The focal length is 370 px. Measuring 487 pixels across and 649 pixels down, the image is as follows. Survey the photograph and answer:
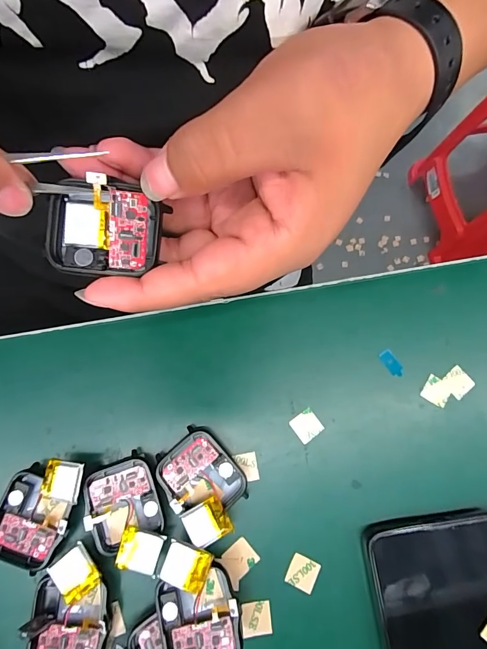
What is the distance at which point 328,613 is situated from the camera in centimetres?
19.5

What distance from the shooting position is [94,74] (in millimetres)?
197

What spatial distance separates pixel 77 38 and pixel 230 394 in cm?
19.6

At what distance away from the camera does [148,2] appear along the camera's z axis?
0.517ft

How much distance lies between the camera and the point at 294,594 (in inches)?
7.77

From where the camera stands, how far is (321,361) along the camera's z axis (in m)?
0.227

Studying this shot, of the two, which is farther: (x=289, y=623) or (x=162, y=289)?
(x=289, y=623)

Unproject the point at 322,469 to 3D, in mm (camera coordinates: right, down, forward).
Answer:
(45, 83, 212)

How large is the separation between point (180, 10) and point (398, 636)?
0.312 meters

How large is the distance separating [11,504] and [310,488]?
0.526 ft

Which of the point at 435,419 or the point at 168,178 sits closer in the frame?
the point at 168,178

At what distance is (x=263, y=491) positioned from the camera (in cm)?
20.9

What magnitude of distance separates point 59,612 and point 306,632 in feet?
0.419

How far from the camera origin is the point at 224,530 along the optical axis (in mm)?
188

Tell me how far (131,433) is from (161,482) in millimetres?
34

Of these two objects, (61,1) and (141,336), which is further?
(141,336)

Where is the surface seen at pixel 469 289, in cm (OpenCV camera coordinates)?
(14.4, -2.2, 23.6)

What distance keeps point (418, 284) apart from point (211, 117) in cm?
17.4

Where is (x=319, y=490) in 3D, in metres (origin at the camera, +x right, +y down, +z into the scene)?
(0.043, 0.094, 0.210)

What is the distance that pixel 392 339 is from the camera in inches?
9.04

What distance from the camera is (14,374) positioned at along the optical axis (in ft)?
0.728
